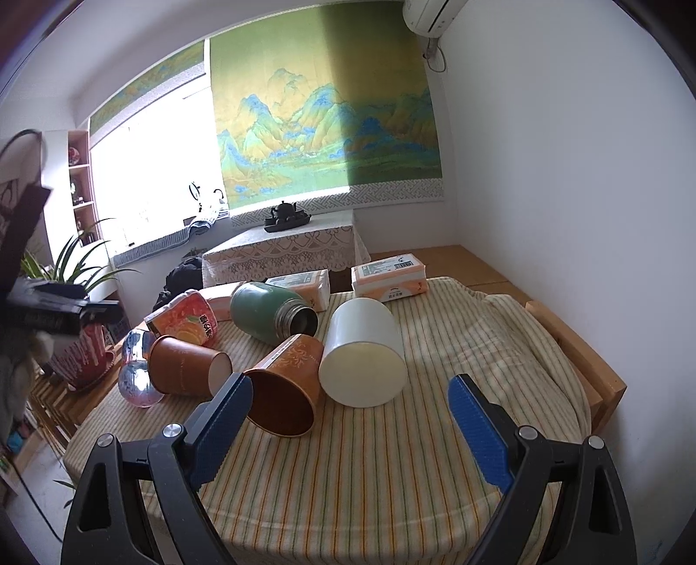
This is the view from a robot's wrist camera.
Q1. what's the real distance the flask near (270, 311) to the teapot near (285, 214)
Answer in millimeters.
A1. Approximately 1113 mm

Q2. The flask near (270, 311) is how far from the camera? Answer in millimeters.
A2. Approximately 312 mm

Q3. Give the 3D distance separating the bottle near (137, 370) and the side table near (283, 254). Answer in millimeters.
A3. Approximately 907 mm

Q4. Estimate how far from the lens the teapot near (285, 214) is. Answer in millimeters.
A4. Approximately 1301 mm

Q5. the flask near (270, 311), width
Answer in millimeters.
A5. Approximately 76 mm

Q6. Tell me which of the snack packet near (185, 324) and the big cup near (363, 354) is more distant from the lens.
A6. The snack packet

